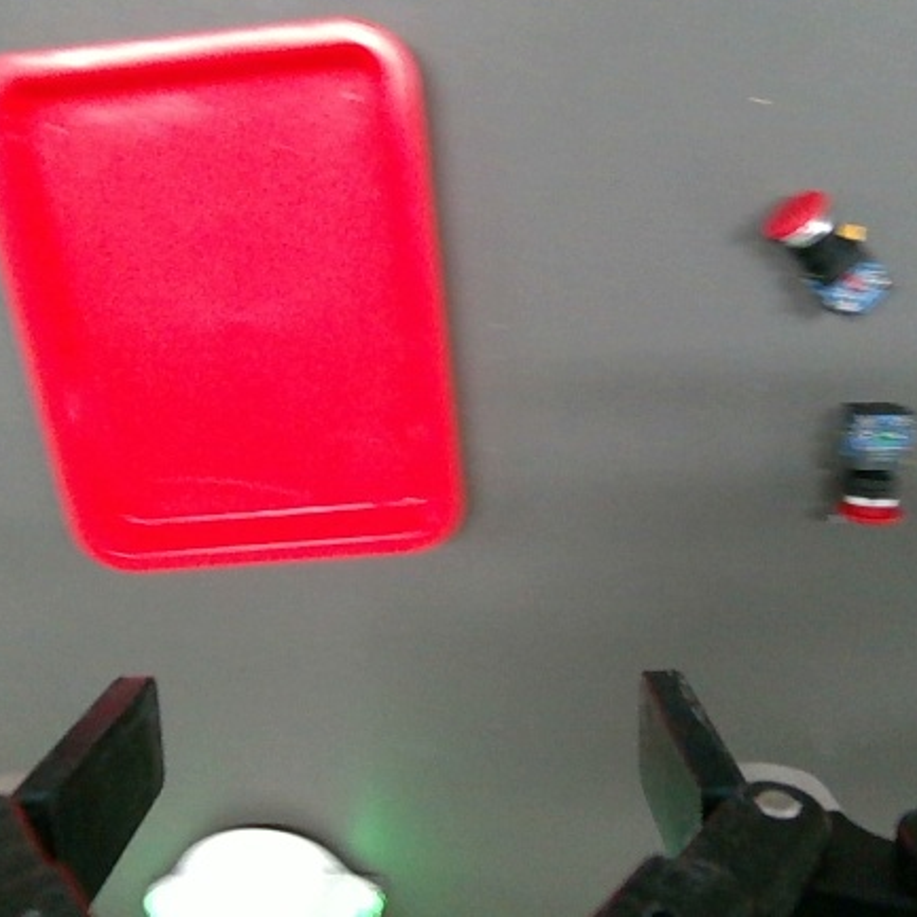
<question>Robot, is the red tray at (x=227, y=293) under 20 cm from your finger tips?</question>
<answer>no</answer>
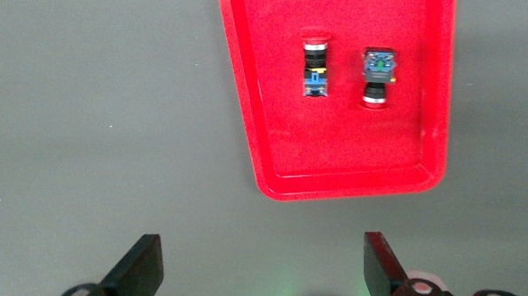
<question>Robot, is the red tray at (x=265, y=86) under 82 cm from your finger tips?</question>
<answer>yes</answer>
